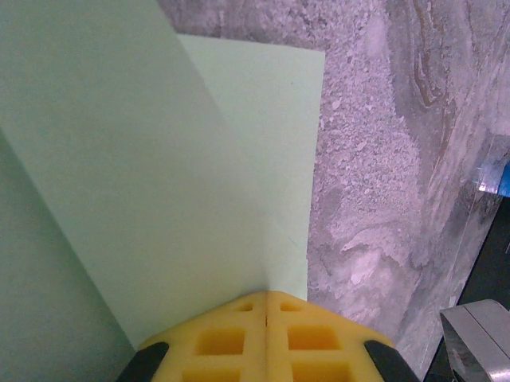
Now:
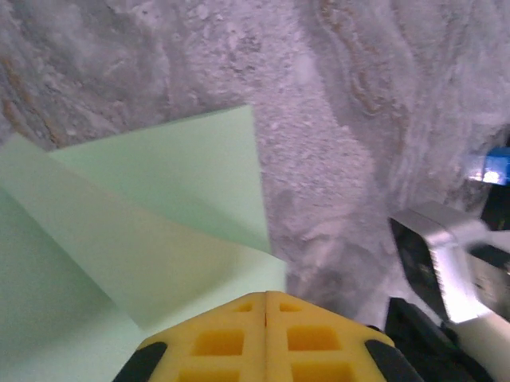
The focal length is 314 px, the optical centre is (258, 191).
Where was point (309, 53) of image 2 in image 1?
[383, 17]
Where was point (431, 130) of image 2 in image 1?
[470, 133]
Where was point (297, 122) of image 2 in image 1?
[359, 104]
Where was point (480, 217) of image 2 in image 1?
[488, 231]
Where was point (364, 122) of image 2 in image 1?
[419, 115]
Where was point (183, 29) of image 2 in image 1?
out of view
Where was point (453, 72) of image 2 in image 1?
[498, 70]
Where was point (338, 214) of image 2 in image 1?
[379, 221]
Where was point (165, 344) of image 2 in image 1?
on the gripper
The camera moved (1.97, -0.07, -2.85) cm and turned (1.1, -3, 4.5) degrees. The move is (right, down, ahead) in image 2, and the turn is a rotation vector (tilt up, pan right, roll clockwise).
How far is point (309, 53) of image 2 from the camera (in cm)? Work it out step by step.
In image 1: (383, 17)
Lens distortion: small
Without the rotation = (383, 17) rotated by (-1.1, 3, -4.5) degrees = (387, 11)
Parallax in x = 387 - 309 = 78 px
Pixels from centre = 387 - 258 = 129 px
Depth = (focal length * move right - pixels from centre * move ahead) / parallax = (314 * 1.97 - 129 * (-2.85)) / 78 = (618.58 - (-367.65)) / 78 = 986.23 / 78 = 12.6 cm
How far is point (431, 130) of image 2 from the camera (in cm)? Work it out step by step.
In image 1: (470, 133)
Lens distortion: small
Without the rotation = (470, 133) rotated by (-1.1, 3, -4.5) degrees = (489, 120)
Parallax in x = 489 - 431 = 58 px
Pixels from centre = 489 - 258 = 231 px
Depth = (focal length * move right - pixels from centre * move ahead) / parallax = (314 * 1.97 - 231 * (-2.85)) / 58 = (618.58 - (-658.35)) / 58 = 1276.93 / 58 = 22.0 cm
